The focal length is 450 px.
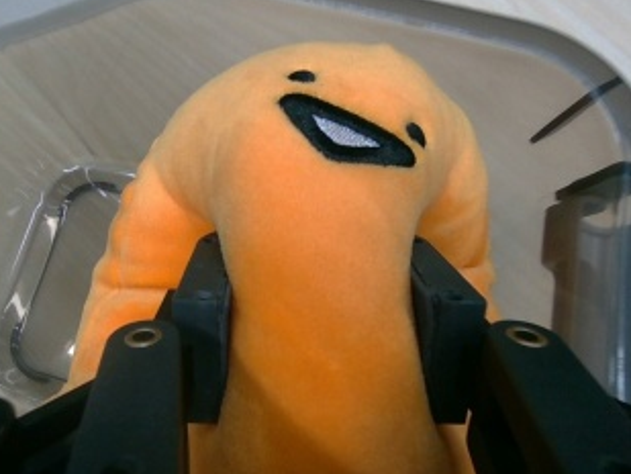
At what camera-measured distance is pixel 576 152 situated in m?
0.26

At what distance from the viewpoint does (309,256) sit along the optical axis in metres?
0.07

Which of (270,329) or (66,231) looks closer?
(270,329)

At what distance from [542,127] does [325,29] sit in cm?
13.5

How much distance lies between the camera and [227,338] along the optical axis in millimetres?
76

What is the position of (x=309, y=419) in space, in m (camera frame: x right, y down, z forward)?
(-0.001, 0.030, 0.074)

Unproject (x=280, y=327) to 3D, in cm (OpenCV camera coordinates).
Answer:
(-0.6, 1.5, 7.5)

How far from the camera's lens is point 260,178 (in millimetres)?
77

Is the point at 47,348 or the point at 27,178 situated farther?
the point at 27,178

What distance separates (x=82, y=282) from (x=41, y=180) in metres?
0.06

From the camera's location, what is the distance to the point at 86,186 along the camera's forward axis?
0.744 ft

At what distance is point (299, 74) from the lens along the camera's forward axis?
0.09 metres

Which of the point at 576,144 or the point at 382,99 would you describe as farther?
the point at 576,144

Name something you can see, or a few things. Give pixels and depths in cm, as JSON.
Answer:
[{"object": "orange plush", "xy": [309, 223], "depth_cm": 7.6}]

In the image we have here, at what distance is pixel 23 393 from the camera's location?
7.85 inches

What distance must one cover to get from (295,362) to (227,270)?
0.02m

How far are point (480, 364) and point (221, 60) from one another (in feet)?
0.76

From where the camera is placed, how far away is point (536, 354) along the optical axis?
0.228 ft
